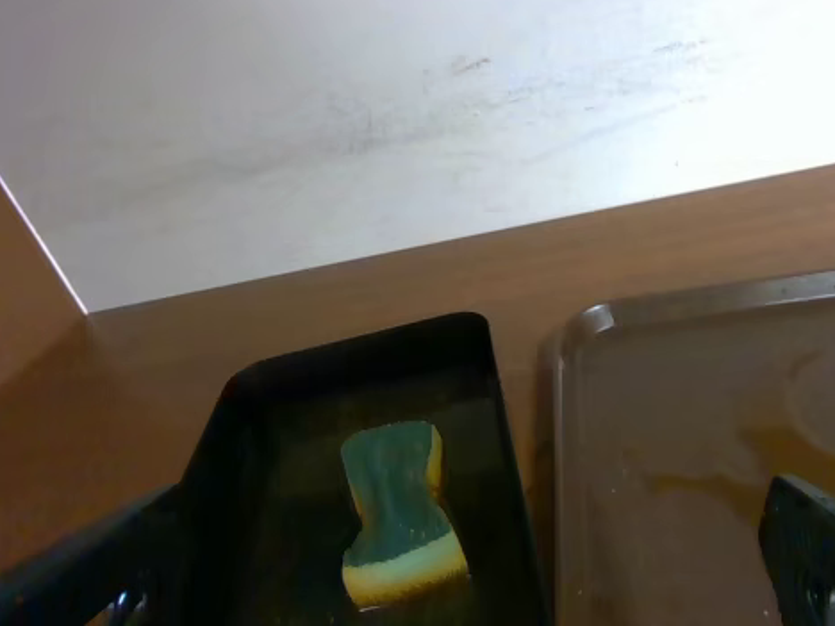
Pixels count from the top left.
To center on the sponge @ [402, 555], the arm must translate left.
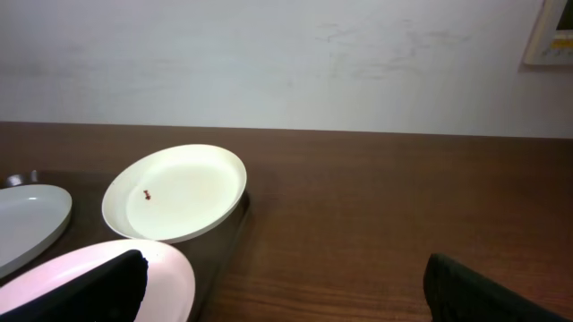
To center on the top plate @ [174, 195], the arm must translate left.
